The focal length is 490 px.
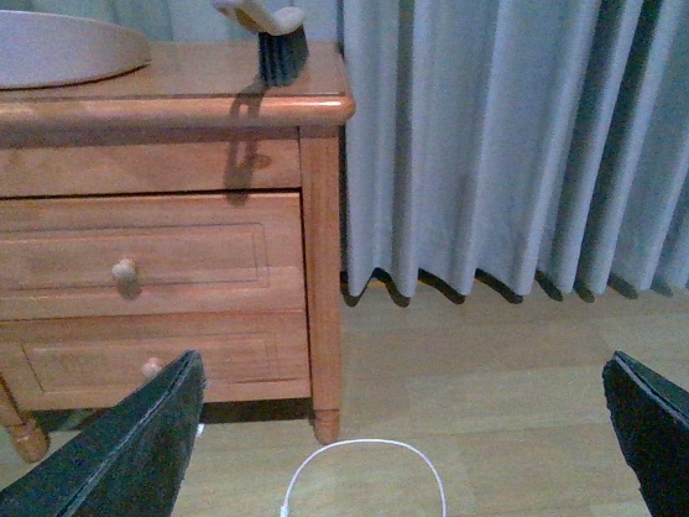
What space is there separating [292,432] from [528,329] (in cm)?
51.6

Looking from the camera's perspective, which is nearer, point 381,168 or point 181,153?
point 181,153

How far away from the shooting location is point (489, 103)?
79.8 centimetres

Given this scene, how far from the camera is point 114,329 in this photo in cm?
55.8

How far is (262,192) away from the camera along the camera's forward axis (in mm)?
498

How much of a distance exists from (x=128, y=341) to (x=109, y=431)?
21.27 inches

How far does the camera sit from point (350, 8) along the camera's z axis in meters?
0.714

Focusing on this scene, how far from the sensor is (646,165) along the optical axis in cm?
85.7

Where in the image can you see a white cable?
(368,442)

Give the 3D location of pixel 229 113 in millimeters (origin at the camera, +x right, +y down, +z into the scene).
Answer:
(-101, -128, 437)

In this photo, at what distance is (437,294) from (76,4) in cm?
81.4

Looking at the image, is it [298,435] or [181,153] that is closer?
[181,153]

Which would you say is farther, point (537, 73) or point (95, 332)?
point (537, 73)

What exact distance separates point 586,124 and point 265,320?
2.033 ft

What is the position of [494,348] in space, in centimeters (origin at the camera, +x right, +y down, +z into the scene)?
(28.6, 17.1, 93.1)

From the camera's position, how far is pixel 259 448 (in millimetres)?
715

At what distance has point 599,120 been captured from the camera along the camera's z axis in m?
0.785

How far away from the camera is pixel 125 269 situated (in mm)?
509
